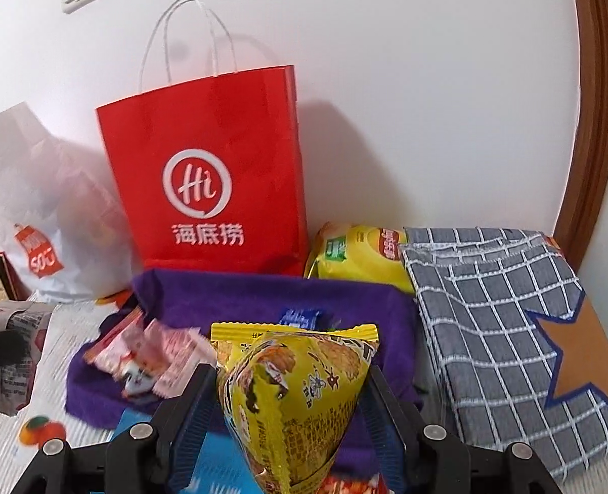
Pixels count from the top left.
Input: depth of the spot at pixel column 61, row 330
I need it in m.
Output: around 0.344 m
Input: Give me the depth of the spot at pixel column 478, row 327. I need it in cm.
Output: around 29.7 cm
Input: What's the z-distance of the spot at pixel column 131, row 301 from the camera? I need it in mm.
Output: around 351 mm
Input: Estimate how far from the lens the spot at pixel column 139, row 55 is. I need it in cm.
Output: around 35.3 cm
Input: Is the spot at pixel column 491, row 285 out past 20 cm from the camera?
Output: yes
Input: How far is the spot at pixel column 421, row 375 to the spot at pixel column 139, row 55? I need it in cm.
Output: around 56.0 cm
